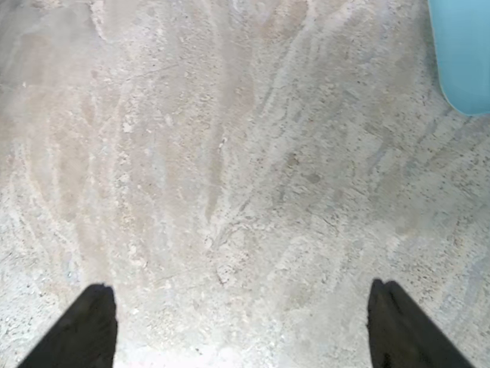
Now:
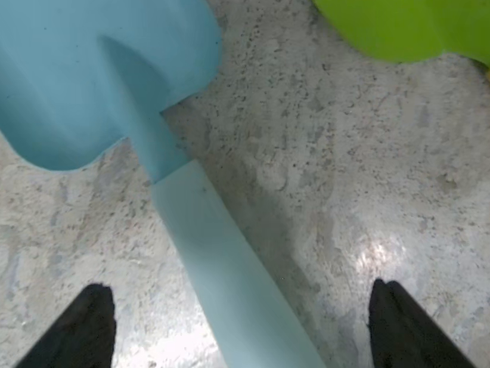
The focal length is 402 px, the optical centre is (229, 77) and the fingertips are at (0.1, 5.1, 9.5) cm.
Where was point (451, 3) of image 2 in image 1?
out of view
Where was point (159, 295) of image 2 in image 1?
[474, 224]
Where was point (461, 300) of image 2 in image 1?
out of view
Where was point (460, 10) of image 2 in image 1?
out of view
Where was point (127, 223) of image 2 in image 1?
[470, 166]
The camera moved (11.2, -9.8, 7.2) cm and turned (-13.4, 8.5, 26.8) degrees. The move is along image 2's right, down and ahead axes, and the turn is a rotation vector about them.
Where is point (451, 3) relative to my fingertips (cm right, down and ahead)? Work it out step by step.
Same point in image 1: out of view, so can't triangulate
Depth ~ 11.6 cm
Right of the camera = (x - centre x) * depth / focal length = (451 - 229) * 11.6 / 402 = 6.4 cm
Down from the camera = (y - centre y) * depth / focal length = (3 - 77) * 11.6 / 402 = -2.1 cm
From the fingertips = (right, down, depth) - fingertips = (6.4, -2.1, 11.6) - (0.1, 5.1, 9.5) = (6.3, -7.2, 2.1) cm
Between the fingers? no
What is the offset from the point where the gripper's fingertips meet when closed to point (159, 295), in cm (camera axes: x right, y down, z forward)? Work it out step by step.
Same point in image 1: (474, 224)
Lens distortion: small
Without the rotation = (474, 224) rotated by (13.4, -8.5, -26.8) degrees = (410, 21)
Parallax in y = 21 - 295 = -274 px
Pixels from centre = 21 - 77 = -56 px
Depth = (focal length * move down - pixels from centre * move ahead) / parallax = (402 * (-9.8) - (-56) * 7.2) / (-274) = (-3939.6 - (-403.2)) / (-274) = -3536.4 / (-274) = 12.9 cm
Right of the camera ~ -2.3 cm
Down from the camera ~ 6.5 cm
From the fingertips = (right, down, depth) - fingertips = (-2.3, 6.5, 12.9) - (0.1, 5.1, 9.5) = (-2.4, 1.4, 3.4) cm
Between the fingers? no
